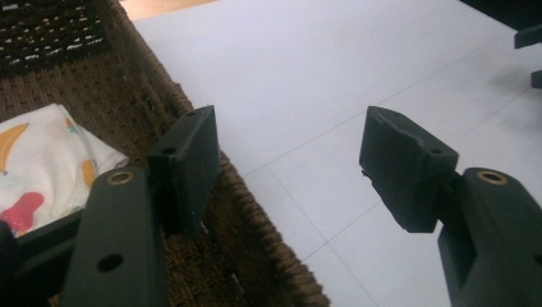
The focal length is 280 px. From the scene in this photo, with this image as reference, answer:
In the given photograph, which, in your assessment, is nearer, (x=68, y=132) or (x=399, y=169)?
(x=399, y=169)

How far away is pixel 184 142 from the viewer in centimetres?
8.2

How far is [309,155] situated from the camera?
284mm

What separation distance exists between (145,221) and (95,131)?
25.4cm

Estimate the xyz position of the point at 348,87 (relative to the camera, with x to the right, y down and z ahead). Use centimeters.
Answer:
(10.0, -8.3, 35.2)

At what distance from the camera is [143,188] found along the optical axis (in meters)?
0.071

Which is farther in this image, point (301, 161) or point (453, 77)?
point (453, 77)

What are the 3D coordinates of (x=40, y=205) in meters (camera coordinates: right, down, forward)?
(-0.175, 0.040, 0.209)

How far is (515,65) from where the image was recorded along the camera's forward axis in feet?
1.414

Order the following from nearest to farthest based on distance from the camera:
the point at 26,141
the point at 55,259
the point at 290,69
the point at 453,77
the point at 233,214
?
the point at 55,259, the point at 233,214, the point at 26,141, the point at 290,69, the point at 453,77

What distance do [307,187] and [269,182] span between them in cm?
3.7

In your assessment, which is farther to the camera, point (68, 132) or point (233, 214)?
point (68, 132)

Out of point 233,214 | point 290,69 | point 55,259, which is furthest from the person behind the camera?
point 290,69

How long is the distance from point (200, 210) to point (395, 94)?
1.112 ft

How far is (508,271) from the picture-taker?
51 mm

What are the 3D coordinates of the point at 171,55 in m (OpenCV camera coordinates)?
(-0.125, -0.125, 0.354)

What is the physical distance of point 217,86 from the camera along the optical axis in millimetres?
330

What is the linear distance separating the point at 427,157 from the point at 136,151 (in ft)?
0.817

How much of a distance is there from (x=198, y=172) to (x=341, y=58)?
353 mm

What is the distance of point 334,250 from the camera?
23.2cm

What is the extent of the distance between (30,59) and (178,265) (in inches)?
11.47

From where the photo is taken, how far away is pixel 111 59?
1.072ft

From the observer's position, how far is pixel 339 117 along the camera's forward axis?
320 mm
